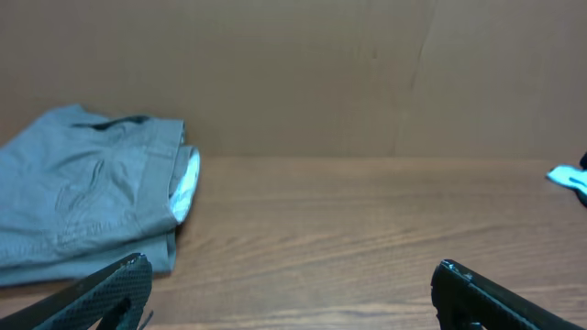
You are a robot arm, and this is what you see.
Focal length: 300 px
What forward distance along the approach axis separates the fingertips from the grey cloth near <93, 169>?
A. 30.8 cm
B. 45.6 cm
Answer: A
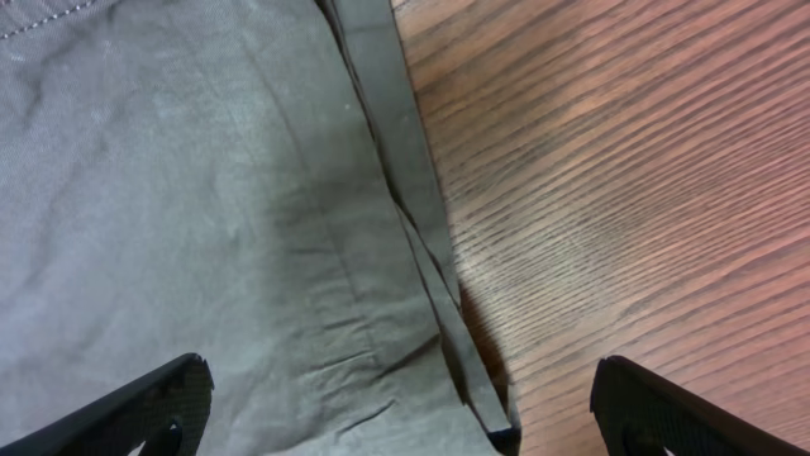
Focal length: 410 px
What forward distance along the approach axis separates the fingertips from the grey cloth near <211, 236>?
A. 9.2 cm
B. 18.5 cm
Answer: A
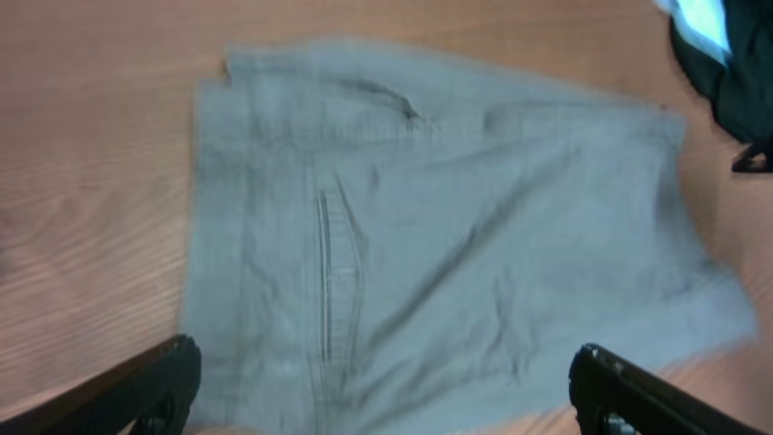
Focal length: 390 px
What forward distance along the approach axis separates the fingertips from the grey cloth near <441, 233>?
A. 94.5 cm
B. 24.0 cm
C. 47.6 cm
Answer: B
